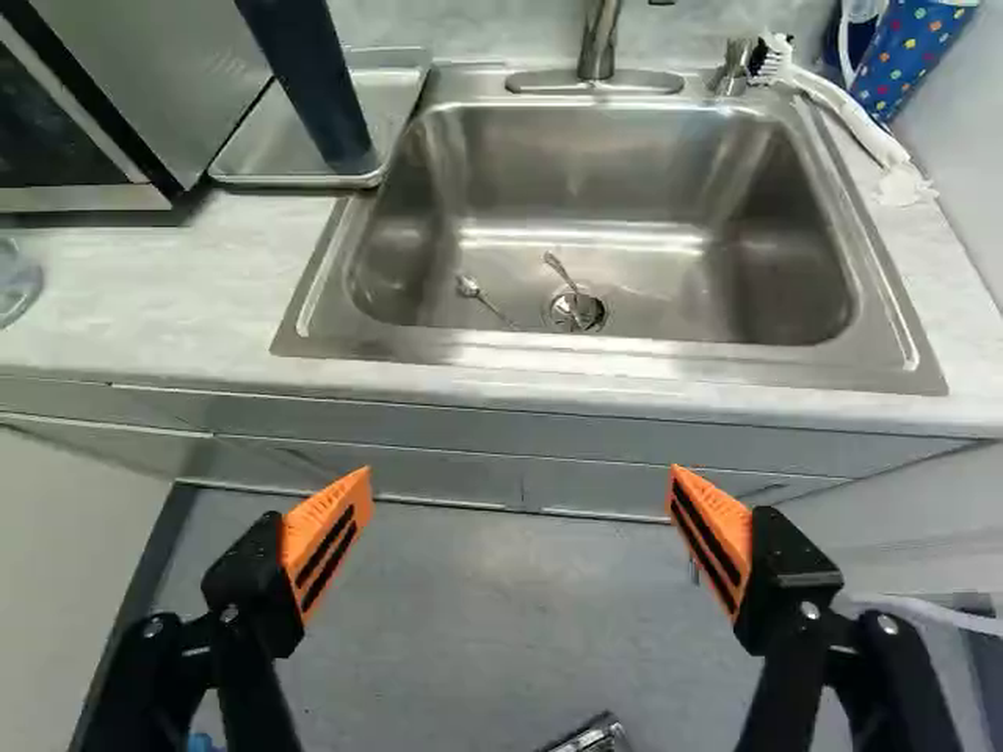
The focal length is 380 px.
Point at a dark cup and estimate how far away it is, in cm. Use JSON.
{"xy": [318, 80], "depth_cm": 41.4}
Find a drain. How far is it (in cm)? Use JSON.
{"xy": [580, 315], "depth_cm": 64.1}
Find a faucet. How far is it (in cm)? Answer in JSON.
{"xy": [599, 41], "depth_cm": 48.7}
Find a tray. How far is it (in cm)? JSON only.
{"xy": [249, 152], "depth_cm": 51.0}
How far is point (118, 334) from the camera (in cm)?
39.0
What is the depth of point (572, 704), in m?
0.94
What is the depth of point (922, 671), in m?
0.09
